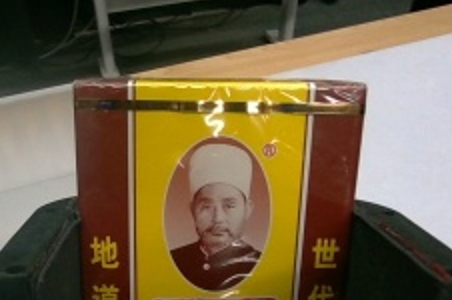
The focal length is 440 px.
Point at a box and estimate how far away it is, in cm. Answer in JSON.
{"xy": [219, 159], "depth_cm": 8.4}
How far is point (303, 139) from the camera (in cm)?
8.4
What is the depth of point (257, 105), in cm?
8.2
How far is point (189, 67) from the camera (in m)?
0.458
